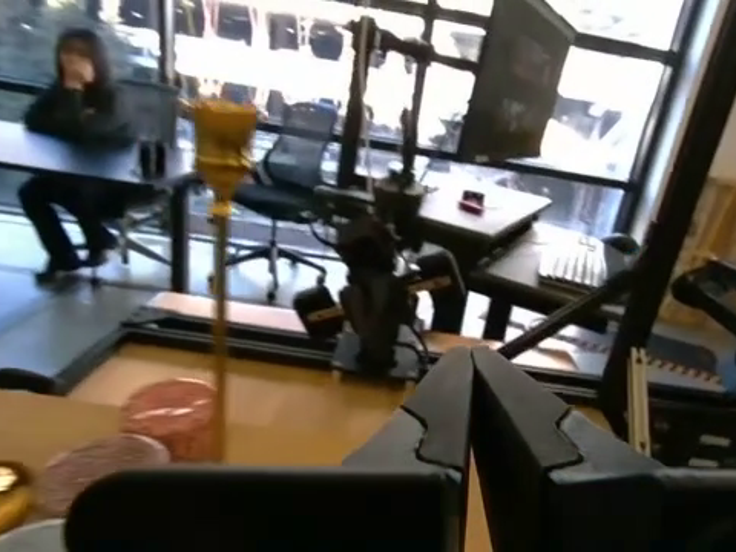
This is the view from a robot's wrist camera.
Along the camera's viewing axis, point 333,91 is 327 cm out.
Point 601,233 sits 343 cm from the camera.
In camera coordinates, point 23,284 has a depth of 268 cm.
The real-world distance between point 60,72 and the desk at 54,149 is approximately 56 cm.
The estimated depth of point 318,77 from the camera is 325 cm.
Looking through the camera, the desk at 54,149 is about 214 cm away.
